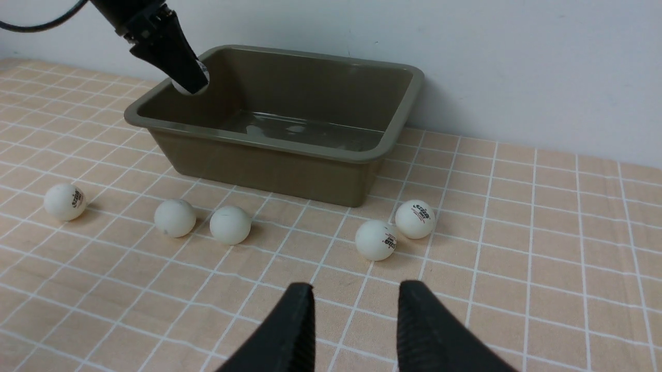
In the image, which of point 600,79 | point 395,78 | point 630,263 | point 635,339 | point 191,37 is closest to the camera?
point 635,339

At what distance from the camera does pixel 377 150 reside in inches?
18.04

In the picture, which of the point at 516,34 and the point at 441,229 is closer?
the point at 441,229

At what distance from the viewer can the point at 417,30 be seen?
1.927 feet

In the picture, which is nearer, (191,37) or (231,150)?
(231,150)

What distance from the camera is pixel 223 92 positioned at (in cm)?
68.4

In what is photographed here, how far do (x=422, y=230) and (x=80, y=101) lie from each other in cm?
61.8

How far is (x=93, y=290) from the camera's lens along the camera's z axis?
447 mm

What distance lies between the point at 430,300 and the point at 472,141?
0.561 meters

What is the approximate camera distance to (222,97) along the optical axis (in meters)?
0.683

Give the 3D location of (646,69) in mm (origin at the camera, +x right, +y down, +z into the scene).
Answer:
(336, -138, 518)

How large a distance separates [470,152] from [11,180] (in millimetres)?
591

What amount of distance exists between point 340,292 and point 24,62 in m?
0.846

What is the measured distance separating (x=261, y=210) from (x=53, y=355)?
23.5cm

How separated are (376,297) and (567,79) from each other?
352mm

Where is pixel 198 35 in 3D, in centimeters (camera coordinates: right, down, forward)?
(-21.8, -24.3, 72.0)

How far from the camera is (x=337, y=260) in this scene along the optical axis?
1.529ft

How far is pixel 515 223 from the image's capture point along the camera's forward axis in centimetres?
50.1

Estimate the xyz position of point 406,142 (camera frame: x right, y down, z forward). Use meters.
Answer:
(0.089, -0.071, 0.635)

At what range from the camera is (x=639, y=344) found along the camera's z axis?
1.257ft

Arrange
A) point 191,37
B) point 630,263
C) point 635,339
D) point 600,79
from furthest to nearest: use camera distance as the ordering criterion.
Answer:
1. point 191,37
2. point 600,79
3. point 630,263
4. point 635,339

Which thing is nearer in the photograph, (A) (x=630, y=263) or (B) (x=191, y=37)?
(A) (x=630, y=263)

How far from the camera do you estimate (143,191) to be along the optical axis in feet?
1.855
